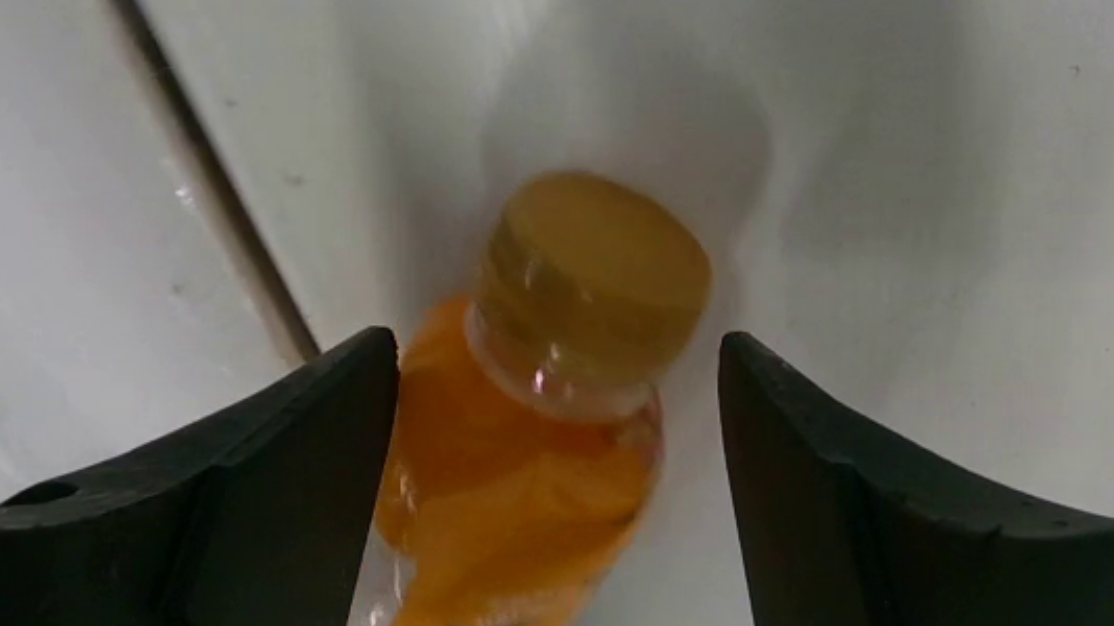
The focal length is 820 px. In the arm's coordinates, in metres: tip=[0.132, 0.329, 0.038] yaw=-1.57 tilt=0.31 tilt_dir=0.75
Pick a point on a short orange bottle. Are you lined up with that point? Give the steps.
Short orange bottle: pixel (522, 462)
Going straight down, the gripper lands at: (553, 347)
Error right in the image ≈ 0.000 m
Error up in the image ≈ -0.006 m
Image right, in the arm's axes = (cos(yaw), sin(yaw)) = (cos(-1.57), sin(-1.57)) = (0.001, -1.000)
Image up, in the arm's axes = (-sin(yaw), cos(yaw)) = (1.000, 0.001)
Move = error right × image right + error up × image up = 0.000 × (0.001, -1.000) + (-0.006) × (1.000, 0.001) = (-0.006, 0.000) m
Target = tip + move = (0.132, 0.329) + (-0.006, 0.000) = (0.126, 0.329) m
Distance to move = √((-0.006)² + 0.000²) = 0.006 m
Lined up (within 0.02 m)? 0.006 < 0.02, so yes
